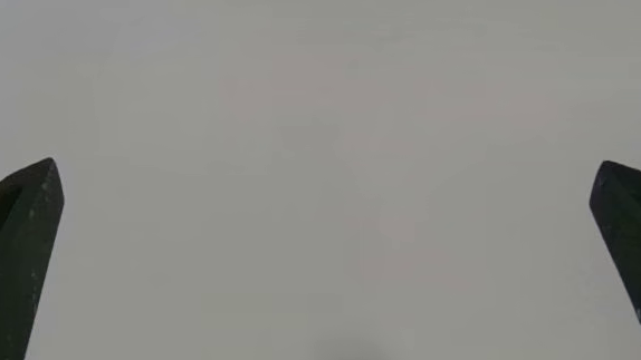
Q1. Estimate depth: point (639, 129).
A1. 26.3 cm

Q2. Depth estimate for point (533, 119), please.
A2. 27.1 cm

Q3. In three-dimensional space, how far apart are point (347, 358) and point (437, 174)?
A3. 7.9 cm

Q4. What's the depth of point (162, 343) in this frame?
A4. 20.9 cm

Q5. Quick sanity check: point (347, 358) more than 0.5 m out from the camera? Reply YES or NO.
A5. NO

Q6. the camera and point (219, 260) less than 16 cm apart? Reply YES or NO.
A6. NO

